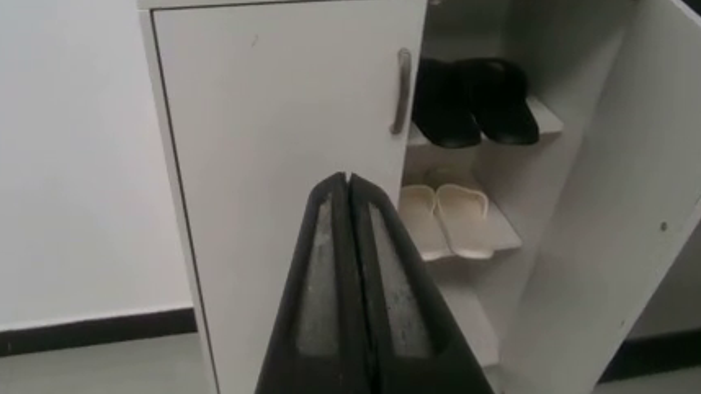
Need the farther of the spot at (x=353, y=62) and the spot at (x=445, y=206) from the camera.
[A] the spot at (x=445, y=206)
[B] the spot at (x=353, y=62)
A
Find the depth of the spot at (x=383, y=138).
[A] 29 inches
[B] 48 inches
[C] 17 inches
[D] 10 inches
C
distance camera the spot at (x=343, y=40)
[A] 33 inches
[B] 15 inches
B
